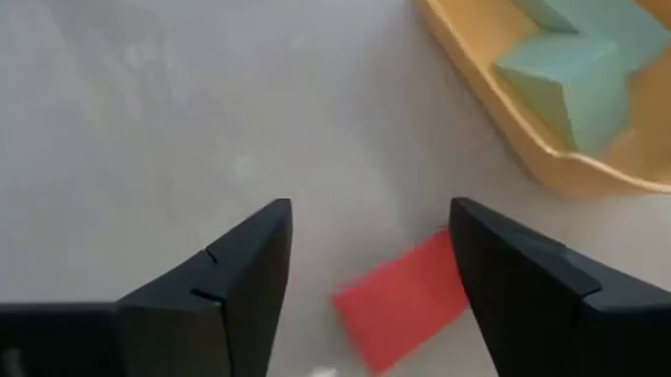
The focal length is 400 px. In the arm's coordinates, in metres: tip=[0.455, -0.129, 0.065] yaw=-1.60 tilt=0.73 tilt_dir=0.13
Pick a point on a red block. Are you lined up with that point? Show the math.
Red block: pixel (401, 295)
Where the gripper would land if lowered straight down: (387, 248)
Error right in the image ≈ 0.005 m
Error up in the image ≈ -0.019 m
Image right, in the arm's axes = (cos(yaw), sin(yaw)) = (cos(-1.60), sin(-1.60)) = (-0.029, -1.000)
Image up, in the arm's axes = (-sin(yaw), cos(yaw)) = (1.000, -0.029)
Move = error right * image right + error up * image up = 0.005 * (-0.029, -1.000) + (-0.019) * (1.000, -0.029) = (-0.019, -0.004) m
Goal = tip + move = (0.455, -0.129) + (-0.019, -0.004) = (0.436, -0.133) m
Length of the move = sqrt((-0.019)^2 + (-0.004)^2) = 0.019 m
Lined up (within 0.02 m)? 0.019 < 0.02, so yes
